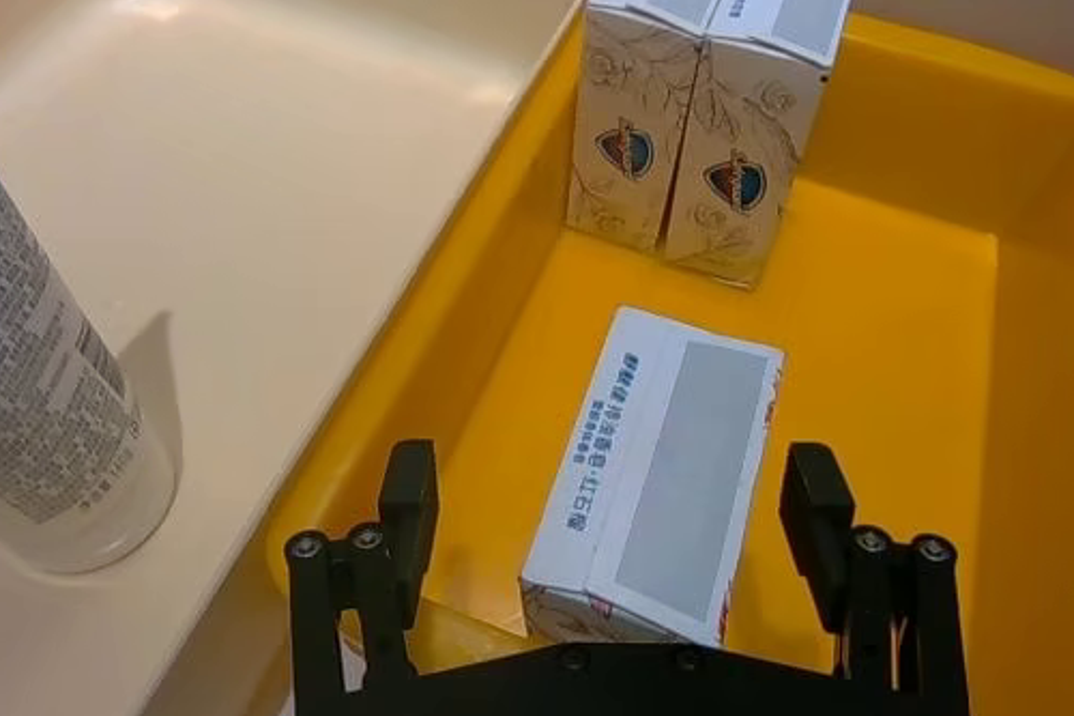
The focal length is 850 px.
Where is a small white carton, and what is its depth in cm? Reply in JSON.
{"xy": [634, 553], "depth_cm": 14.3}
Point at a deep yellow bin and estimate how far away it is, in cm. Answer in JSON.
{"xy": [950, 289], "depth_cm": 30.9}
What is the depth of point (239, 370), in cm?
27.9
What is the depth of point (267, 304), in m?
0.295
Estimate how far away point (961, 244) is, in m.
0.323
